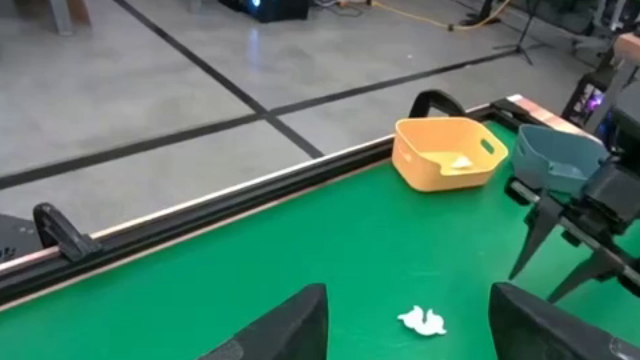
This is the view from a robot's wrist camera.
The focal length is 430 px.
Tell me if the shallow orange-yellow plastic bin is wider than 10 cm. Yes
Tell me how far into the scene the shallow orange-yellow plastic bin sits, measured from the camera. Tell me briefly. The depth is 68.3 cm.
